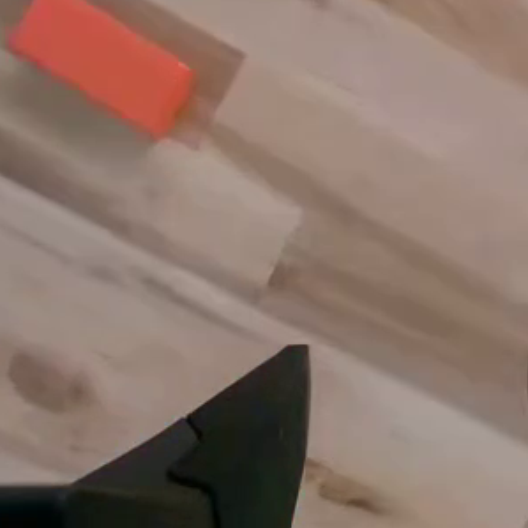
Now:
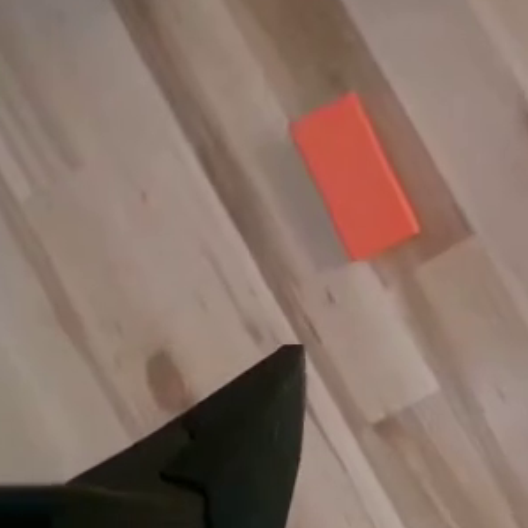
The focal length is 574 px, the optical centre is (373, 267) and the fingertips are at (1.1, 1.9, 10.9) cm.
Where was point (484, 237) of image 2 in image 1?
[256, 54]
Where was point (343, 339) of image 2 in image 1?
[188, 223]
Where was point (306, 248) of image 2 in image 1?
[102, 160]
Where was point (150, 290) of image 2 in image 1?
out of view
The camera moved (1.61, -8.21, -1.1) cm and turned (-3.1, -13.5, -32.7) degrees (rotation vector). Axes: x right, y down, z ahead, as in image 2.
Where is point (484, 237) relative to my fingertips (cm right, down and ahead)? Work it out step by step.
In image 1: (256, 54)
Lens distortion: small
Without the rotation = (256, 54) rotated by (3.1, 13.5, 32.7) degrees = (530, 26)
Disparity in y = 26 - 237 = -211 px
Pixels from centre = 26 - 267 = -241 px
Depth = (focal length * move down - pixels from centre * move ahead) / disparity = (574 * (-8.21) - (-241) * (-1.1)) / (-211) = (-4712.54 - 265.1) / (-211) = -4977.64 / (-211) = 23.6 cm
Right of the camera = (x - centre x) * depth / focal length = (484 - 373) * 23.6 / 574 = 4.6 cm
Down from the camera = (y - centre y) * depth / focal length = (237 - 267) * 23.6 / 574 = -1.2 cm
From the fingertips = (right, down, depth) - fingertips = (4.6, -1.2, 23.6) - (1.1, 1.9, 10.9) = (3.5, -3.1, 12.7) cm
Between the fingers? no
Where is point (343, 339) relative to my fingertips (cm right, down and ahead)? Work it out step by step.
In image 1: (188, 223)
Lens distortion: small
Without the rotation = (188, 223) rotated by (3.1, 13.5, 32.7) degrees = (381, 142)
Disparity in y = 142 - 339 = -197 px
Pixels from centre = 142 - 267 = -125 px
Depth = (focal length * move down - pixels from centre * move ahead) / disparity = (574 * (-8.21) - (-125) * (-1.1)) / (-197) = (-4712.54 - 137.5) / (-197) = -4850.04 / (-197) = 24.6 cm
Right of the camera = (x - centre x) * depth / focal length = (343 - 373) * 24.6 / 574 = -1.3 cm
Down from the camera = (y - centre y) * depth / focal length = (339 - 267) * 24.6 / 574 = 3.1 cm
From the fingertips = (right, down, depth) - fingertips = (-1.3, 3.1, 24.6) - (1.1, 1.9, 10.9) = (-2.4, 1.2, 13.7) cm
Between the fingers? no
